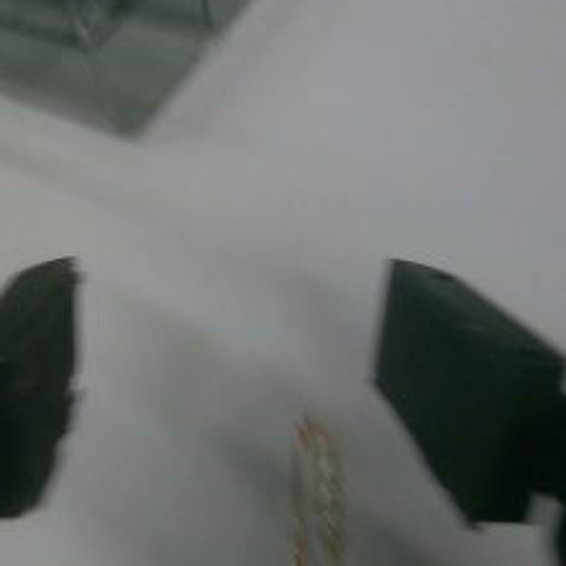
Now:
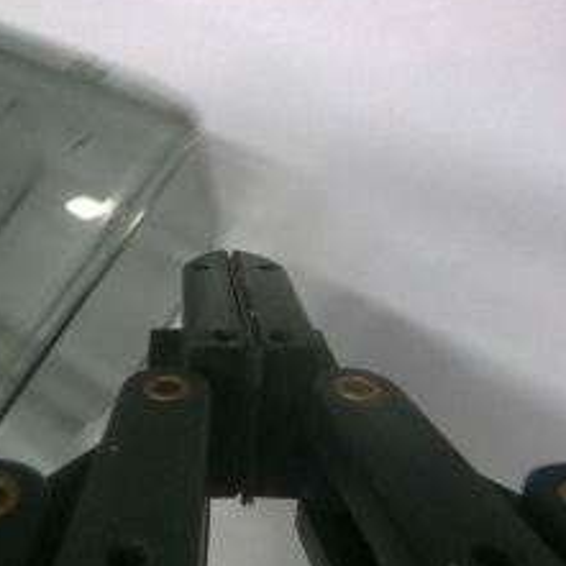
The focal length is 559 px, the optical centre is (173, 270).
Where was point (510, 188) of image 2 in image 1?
out of view
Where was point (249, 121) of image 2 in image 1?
out of view
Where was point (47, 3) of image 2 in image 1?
out of view
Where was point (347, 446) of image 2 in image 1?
on the gripper
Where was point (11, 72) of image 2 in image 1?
out of view
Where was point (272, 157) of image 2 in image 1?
out of view
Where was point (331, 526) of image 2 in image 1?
on the gripper
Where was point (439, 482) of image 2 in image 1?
on the gripper
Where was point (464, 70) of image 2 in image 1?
out of view
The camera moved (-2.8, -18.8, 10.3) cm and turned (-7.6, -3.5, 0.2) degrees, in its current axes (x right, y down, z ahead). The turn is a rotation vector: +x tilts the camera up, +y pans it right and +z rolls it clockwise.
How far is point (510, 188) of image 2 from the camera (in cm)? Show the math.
In image 1: out of view, so can't triangulate
Depth ≈ 13.3 cm
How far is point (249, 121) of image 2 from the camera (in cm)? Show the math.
In image 1: out of view, so can't triangulate
Depth ≈ 15.8 cm
